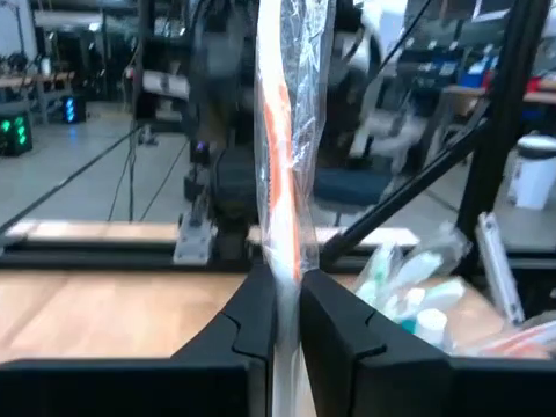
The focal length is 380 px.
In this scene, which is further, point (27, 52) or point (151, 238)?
point (27, 52)

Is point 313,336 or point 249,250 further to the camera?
point 249,250

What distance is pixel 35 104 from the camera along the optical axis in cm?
467.5

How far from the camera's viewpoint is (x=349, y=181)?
81.36 inches

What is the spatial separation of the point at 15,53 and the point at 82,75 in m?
0.793

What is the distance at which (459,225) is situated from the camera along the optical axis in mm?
593

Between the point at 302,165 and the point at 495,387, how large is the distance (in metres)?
0.086

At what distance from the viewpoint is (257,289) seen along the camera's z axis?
0.286 feet

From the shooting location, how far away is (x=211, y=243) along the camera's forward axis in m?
0.578

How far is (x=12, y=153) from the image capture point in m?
4.094

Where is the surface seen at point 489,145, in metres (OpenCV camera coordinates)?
(0.288, -0.086, 0.536)

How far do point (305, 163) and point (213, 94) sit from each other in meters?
0.145

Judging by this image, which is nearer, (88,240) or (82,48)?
(88,240)

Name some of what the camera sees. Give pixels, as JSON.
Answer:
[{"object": "clear-wrapped orange toothbrush", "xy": [278, 127]}]

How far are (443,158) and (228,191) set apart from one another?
299 millimetres

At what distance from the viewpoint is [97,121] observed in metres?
5.233

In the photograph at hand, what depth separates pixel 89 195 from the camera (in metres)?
3.147

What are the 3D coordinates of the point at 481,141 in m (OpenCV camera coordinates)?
(0.277, -0.091, 0.536)
